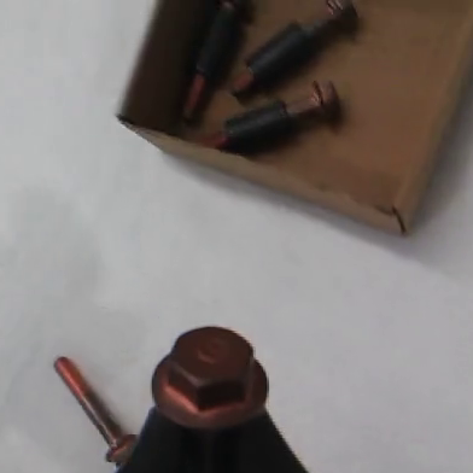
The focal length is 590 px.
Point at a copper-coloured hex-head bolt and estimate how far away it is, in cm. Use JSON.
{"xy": [210, 385], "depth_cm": 9.0}
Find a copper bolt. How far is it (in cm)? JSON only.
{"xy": [121, 443], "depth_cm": 32.8}
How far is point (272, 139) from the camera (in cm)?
32.3
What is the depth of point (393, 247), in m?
0.298
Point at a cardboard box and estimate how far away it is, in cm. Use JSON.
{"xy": [397, 75], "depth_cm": 30.1}
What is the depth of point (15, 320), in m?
0.372
